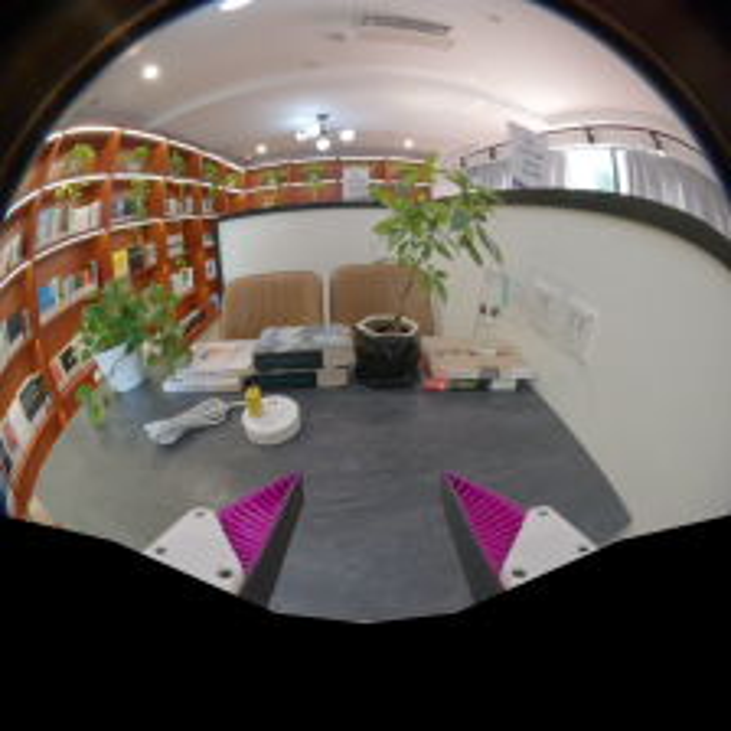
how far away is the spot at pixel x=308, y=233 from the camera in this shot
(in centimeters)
144.0 cm
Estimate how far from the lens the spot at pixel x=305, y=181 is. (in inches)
156.2 in
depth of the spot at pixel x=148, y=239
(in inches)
74.0 in
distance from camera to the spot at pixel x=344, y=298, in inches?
42.9 in
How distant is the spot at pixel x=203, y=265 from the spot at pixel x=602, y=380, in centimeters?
372.2 cm
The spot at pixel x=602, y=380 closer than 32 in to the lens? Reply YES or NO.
YES
